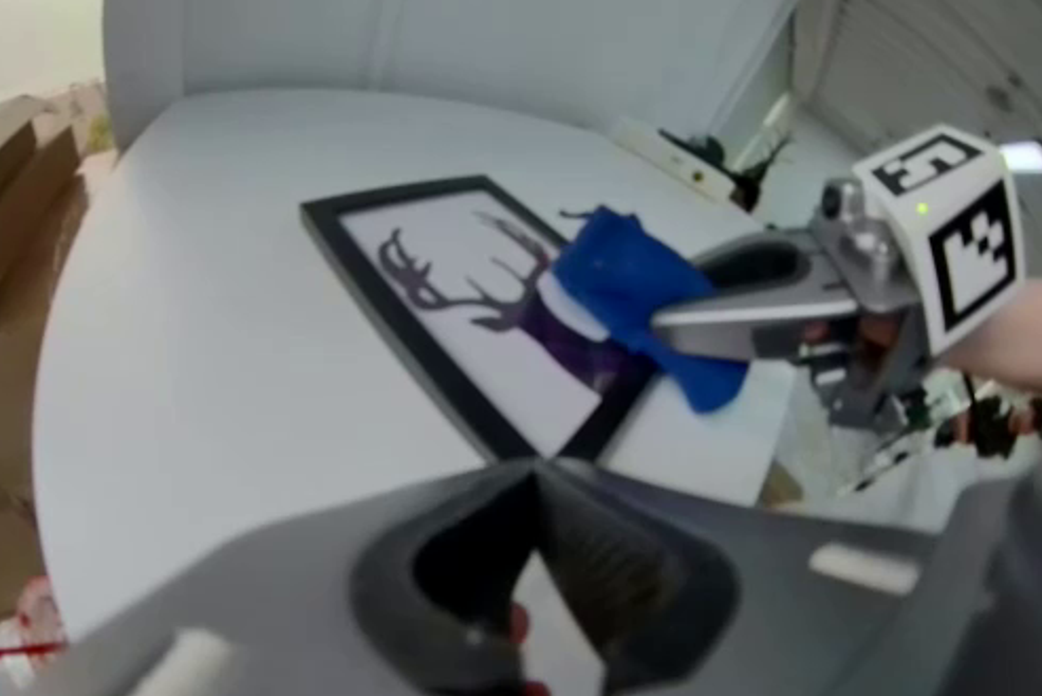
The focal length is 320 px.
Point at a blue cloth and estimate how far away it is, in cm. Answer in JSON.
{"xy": [618, 271], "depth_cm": 15.7}
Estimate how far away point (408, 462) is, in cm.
10.7
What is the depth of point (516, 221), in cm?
23.5
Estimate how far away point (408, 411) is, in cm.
12.0
